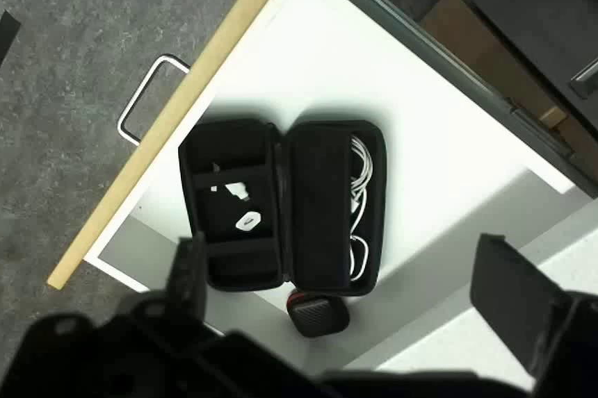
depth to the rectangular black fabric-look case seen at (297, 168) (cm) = 55.4
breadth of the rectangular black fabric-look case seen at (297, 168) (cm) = 22.3
